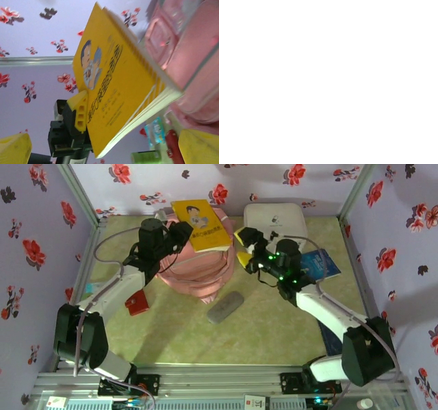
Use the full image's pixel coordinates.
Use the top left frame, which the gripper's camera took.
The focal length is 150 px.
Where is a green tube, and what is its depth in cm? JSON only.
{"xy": [146, 158], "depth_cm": 55.4}
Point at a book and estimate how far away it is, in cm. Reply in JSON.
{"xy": [123, 79], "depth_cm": 15.9}
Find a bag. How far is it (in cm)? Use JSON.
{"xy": [192, 56], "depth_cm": 30.5}
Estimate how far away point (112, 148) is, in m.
0.72
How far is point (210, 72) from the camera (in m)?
0.26
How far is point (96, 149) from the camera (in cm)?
19.5
